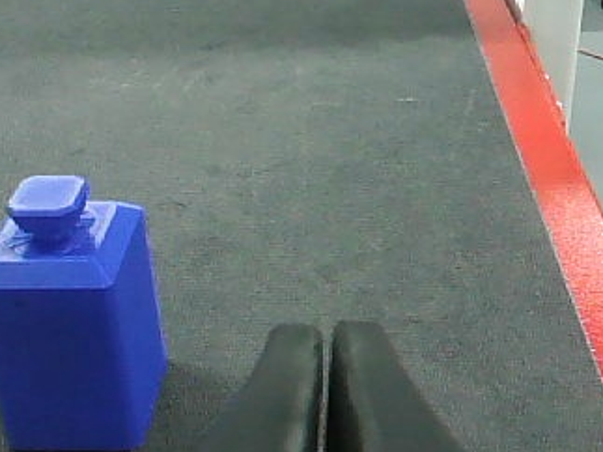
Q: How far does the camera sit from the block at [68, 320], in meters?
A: It's 0.284 m away.
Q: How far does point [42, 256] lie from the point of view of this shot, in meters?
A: Approximately 0.283 m.
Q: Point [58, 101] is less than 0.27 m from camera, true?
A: no
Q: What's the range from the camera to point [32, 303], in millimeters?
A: Approximately 282 mm.
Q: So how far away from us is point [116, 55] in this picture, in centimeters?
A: Its depth is about 60.6 cm.
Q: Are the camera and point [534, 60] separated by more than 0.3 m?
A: yes
